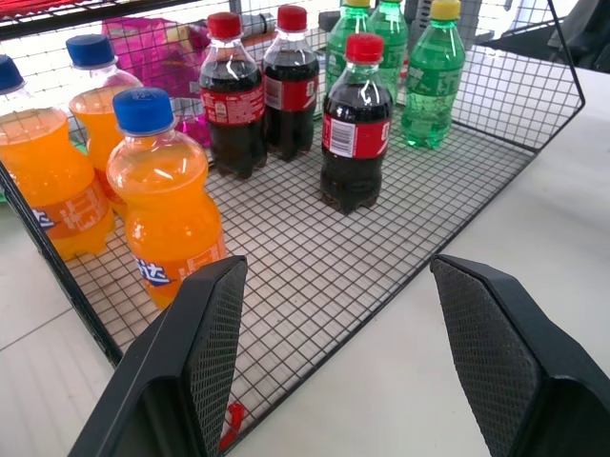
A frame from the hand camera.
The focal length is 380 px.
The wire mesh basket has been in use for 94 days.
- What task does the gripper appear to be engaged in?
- It appears to be picking or arranging drink bottles in a wire mesh basket.
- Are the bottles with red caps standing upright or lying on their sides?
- The bottles with red caps are standing upright.
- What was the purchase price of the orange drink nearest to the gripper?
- Cannot be determined from the photo.
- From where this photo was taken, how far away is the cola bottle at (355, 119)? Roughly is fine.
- Roughly 308 millimeters
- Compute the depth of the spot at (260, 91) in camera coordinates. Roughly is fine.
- Roughly 363 millimeters
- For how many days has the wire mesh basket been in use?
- The wire mesh basket has been in use for 94 days.
